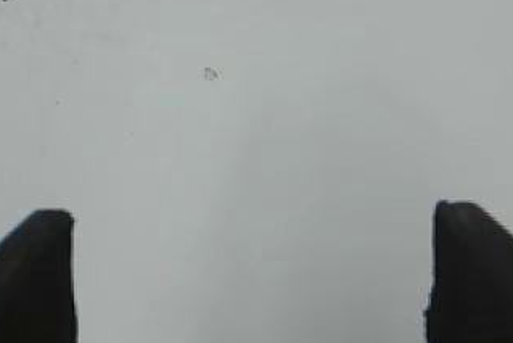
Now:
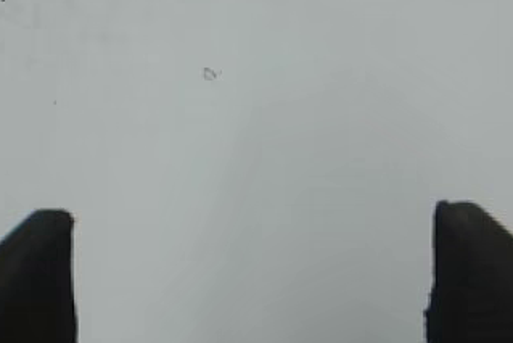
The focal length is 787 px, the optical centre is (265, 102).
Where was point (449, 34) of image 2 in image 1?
[449, 34]
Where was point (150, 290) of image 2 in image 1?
[151, 290]
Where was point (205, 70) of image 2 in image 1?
[205, 70]
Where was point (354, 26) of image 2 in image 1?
[355, 26]
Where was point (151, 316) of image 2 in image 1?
[153, 316]
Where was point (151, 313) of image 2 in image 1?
[153, 313]
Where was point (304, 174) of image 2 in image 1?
[305, 174]
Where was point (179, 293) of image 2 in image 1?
[180, 293]
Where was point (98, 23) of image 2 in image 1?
[99, 23]
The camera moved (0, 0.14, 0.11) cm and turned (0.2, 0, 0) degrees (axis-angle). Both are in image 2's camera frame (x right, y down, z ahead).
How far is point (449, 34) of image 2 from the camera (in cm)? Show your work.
Same point in image 1: (449, 34)
Lens distortion: small
With the camera's turn undone = (449, 34) rotated by (-0.2, 0, 0) degrees = (449, 37)
Shift in y = 37 - 34 = 3 px, too small to triangulate
Depth ≈ 44.5 cm
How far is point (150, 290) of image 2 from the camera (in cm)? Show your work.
Same point in image 1: (151, 290)
Lens distortion: small
With the camera's turn undone = (151, 290) rotated by (-0.2, 0, 0) degrees = (151, 293)
Shift in y = 293 - 290 = 3 px, too small to triangulate
Depth ≈ 34.2 cm
